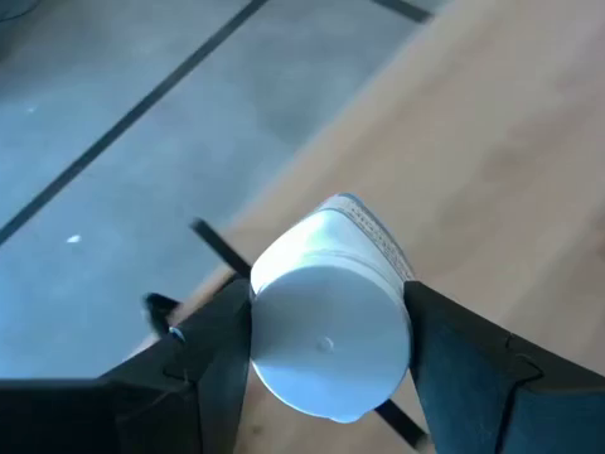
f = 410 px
(1) Give me the range from the camera to the white medicine bottle @ (332,320). [centimeters]
Solution: 9.3cm
(2) I'm trying to tell which is farther from the camera, pixel (493,231) or pixel (129,54).
Solution: pixel (129,54)
(3) Which object, pixel (240,246) or pixel (340,66), has more distance to the camera?
Solution: pixel (340,66)
(4) Next: pixel (601,400) or pixel (242,323), which is closer to the camera?
Solution: pixel (601,400)
